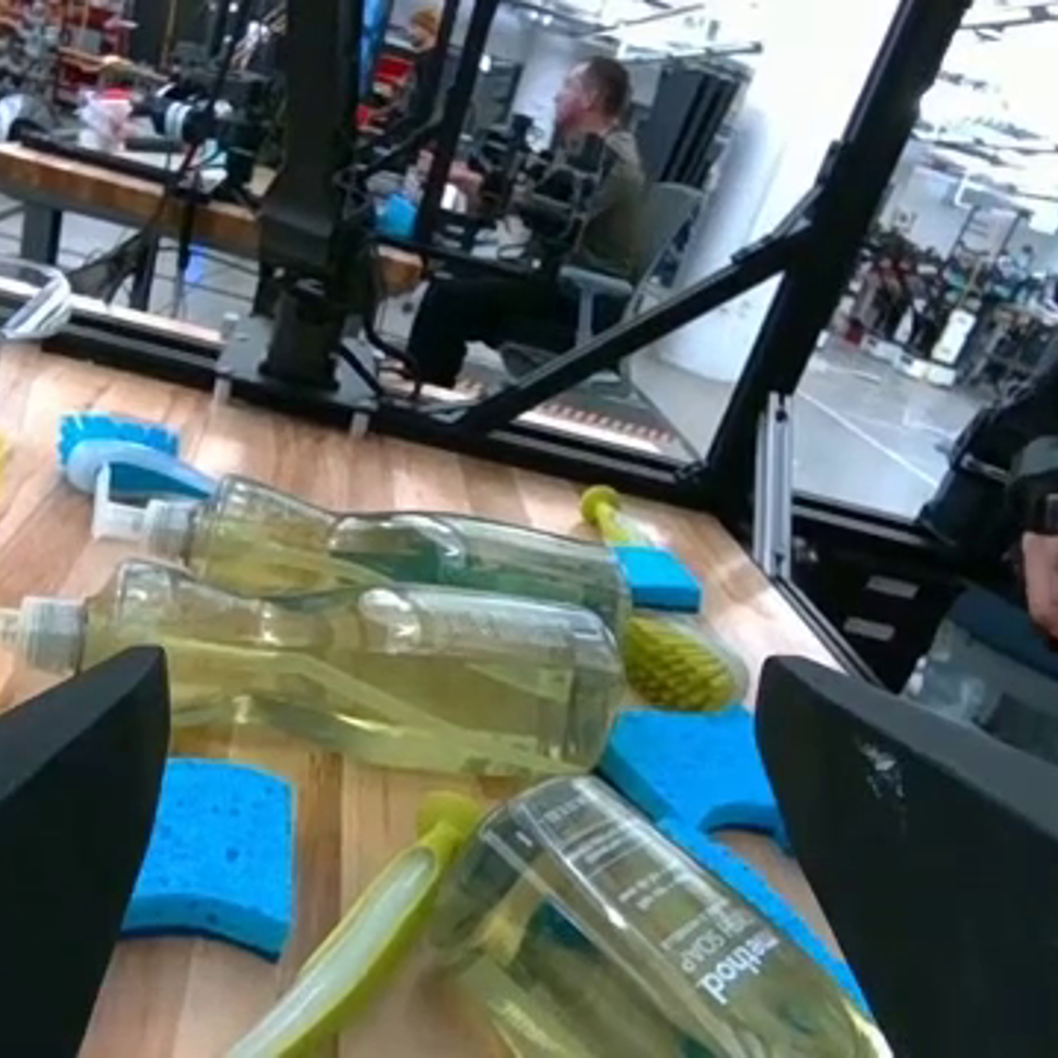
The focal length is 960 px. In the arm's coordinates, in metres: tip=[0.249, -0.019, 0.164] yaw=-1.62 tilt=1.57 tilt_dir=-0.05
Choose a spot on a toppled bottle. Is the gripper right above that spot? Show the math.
Toppled bottle: at (263, 545)
Going straight down, the gripper lands: below the image
Gap right in the image ≈ -0.043 m
Gap up in the image ≈ 0.294 m
Image right, in the arm's axes = (cos(yaw), sin(yaw)) = (cos(-1.62), sin(-1.62)) = (-0.049, -0.999)
Image up, in the arm's axes = (-sin(yaw), cos(yaw)) = (0.999, -0.049)
Move = gap right × image right + gap up × image up = -0.043 × (-0.049, -0.999) + 0.294 × (0.999, -0.049) = (0.296, 0.029) m
New position = tip + move = (0.249, -0.019) + (0.296, 0.029) = (0.545, 0.010) m
Distance to move = √(0.296² + 0.029²) = 0.297 m
Lined up (within 0.02 m)? 0.297 ≥ 0.02, so no
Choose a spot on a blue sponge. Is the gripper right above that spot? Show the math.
Blue sponge: at (218, 865)
Going straight down, the gripper lands: below the image
Gap right in the image ≈ -0.026 m
Gap up in the image ≈ 0.154 m
Image right, in the arm's axes = (cos(yaw), sin(yaw)) = (cos(-1.62), sin(-1.62)) = (-0.049, -0.999)
Image up, in the arm's axes = (-sin(yaw), cos(yaw)) = (0.999, -0.049)
Move = gap right × image right + gap up × image up = -0.026 × (-0.049, -0.999) + 0.154 × (0.999, -0.049) = (0.155, 0.018) m
New position = tip + move = (0.249, -0.019) + (0.155, 0.018) = (0.404, -0.001) m
Distance to move = √(0.155² + 0.018²) = 0.156 m
Lined up (within 0.02 m)? 0.156 ≥ 0.02, so no
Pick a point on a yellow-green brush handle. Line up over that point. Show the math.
Yellow-green brush handle: at (348, 971)
Going straight down, the gripper lands: below the image
Gap right in the image ≈ 0.020 m
Gap up in the image ≈ 0.129 m
Image right, in the arm's axes = (cos(yaw), sin(yaw)) = (cos(-1.62), sin(-1.62)) = (-0.049, -0.999)
Image up, in the arm's axes = (-sin(yaw), cos(yaw)) = (0.999, -0.049)
Move = gap right × image right + gap up × image up = 0.020 × (-0.049, -0.999) + 0.129 × (0.999, -0.049) = (0.128, -0.026) m
New position = tip + move = (0.249, -0.019) + (0.128, -0.026) = (0.377, -0.045) m
Distance to move = √(0.128² + (-0.026)²) = 0.131 m
Lined up to begin with (within 0.02 m)? 0.131 ≥ 0.02, so no
